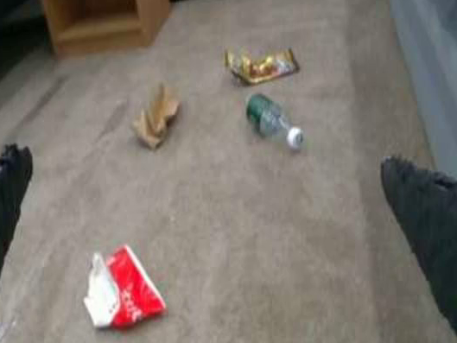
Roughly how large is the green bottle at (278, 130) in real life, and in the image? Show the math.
Physical span ≈ 14.8 cm
Endpoints: (249, 98), (296, 150)
Apparent span = √((296 - 249)² + (150 - 98)²) = 70 px
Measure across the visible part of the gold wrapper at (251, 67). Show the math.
Physical span ≈ 19.7 cm
Endpoints: (227, 68), (298, 66)
Apparent span = √((298 - 227)² + (68 - 66)²) = 71 px
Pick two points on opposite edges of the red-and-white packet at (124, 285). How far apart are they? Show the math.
Physical span ≈ 11.9 cm
Endpoints: (84, 301), (149, 276)
Apparent span = √((149 - 84)² + (301 - 276)²) = 70 px
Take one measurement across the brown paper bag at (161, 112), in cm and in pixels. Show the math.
Physical span ≈ 15.2 cm
Endpoints: (140, 143), (173, 95)
Apparent span = √((173 - 140)² + (143 - 95)²) = 58 px
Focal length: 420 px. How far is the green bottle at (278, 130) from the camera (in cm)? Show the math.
Distance = focal length · physical span / apparent span = 420 · 14.8 / 70 = 88.8 cm
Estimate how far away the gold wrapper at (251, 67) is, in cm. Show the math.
Distance = focal length · physical span / apparent span = 420 · 19.7 / 71 = 116.5 cm
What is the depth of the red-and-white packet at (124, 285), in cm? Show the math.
Distance = focal length · physical span / apparent span = 420 · 11.9 / 70 = 71.4 cm
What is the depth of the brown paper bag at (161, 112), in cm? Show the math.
Distance = focal length · physical span / apparent span = 420 · 15.2 / 58 = 110.1 cm
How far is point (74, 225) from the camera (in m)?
0.90
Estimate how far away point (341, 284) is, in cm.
63.7
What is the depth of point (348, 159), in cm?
83.8
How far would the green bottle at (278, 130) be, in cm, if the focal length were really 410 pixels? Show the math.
Distance = focal length · physical span / apparent span = 410 · 14.8 / 70 = 86.7 cm
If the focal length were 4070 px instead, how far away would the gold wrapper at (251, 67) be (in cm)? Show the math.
Distance = focal length · physical span / apparent span = 4070 · 19.7 / 71 = 1129.3 cm
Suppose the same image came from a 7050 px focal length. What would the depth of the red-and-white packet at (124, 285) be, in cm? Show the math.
Distance = focal length · physical span / apparent span = 7050 · 11.9 / 70 = 1198.5 cm
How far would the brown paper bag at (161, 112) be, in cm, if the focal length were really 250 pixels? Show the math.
Distance = focal length · physical span / apparent span = 250 · 15.2 / 58 = 65.5 cm
